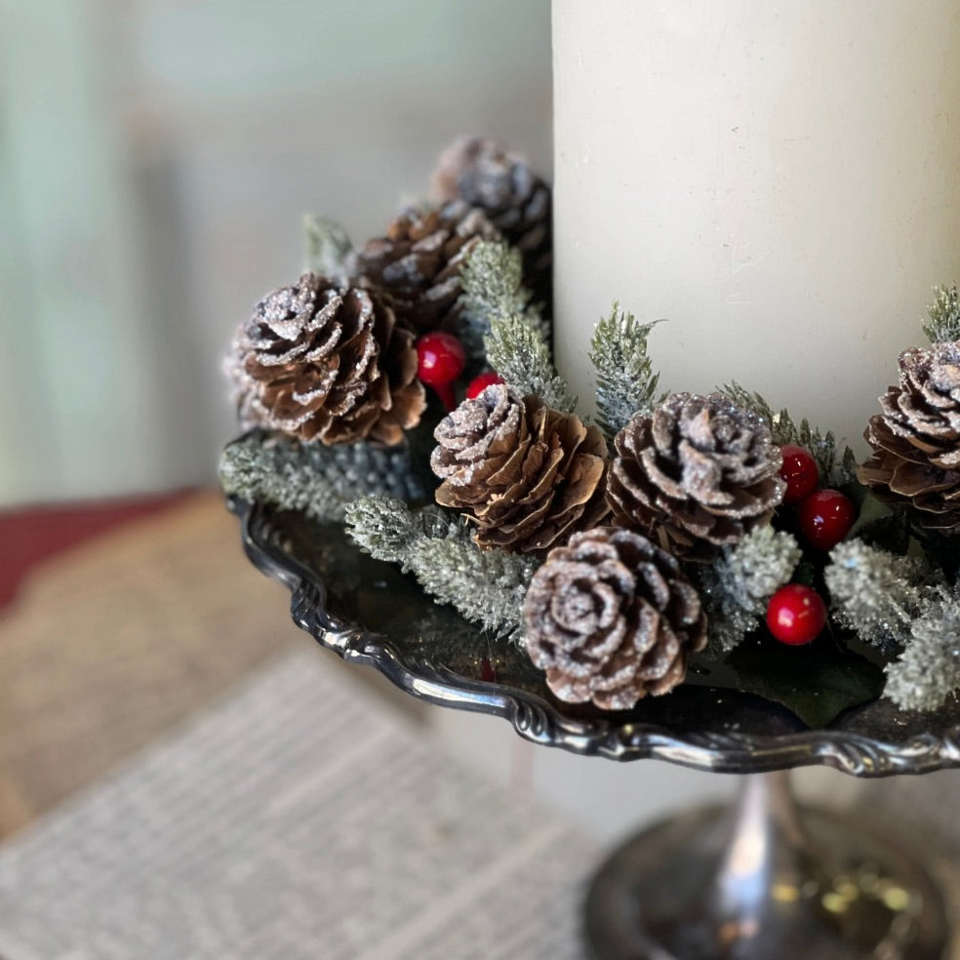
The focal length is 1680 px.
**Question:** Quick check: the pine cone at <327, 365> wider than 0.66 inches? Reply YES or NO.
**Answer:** YES

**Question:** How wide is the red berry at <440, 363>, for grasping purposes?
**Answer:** 0.3 inches

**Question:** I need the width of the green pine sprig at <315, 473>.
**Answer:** 0.5 inches

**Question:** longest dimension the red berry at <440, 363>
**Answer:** 0.5 inches

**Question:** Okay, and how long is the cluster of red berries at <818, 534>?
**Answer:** 1.2 inches

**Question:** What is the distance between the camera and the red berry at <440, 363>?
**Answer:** 11.2 inches

